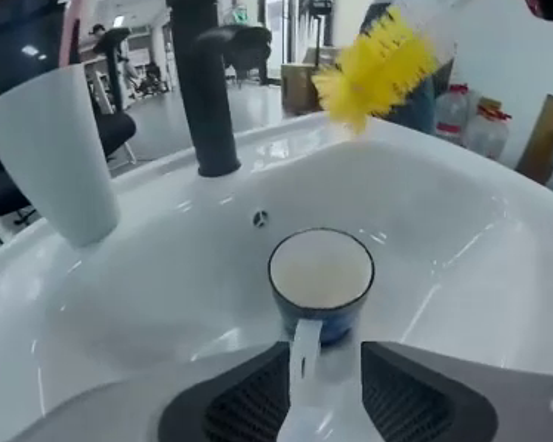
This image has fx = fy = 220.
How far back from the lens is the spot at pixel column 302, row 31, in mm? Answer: It's roughly 2752 millimeters from the lens.
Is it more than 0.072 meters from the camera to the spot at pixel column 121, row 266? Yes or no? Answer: yes
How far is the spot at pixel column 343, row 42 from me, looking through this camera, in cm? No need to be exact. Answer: 237 centimeters or so.
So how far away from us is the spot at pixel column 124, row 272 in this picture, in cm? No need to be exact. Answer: The spot at pixel column 124, row 272 sits about 14 centimeters away.
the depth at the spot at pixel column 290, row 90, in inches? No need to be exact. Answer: Depth: 96 inches.
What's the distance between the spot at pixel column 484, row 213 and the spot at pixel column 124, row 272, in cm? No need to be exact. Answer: About 32 centimeters, straight-line.
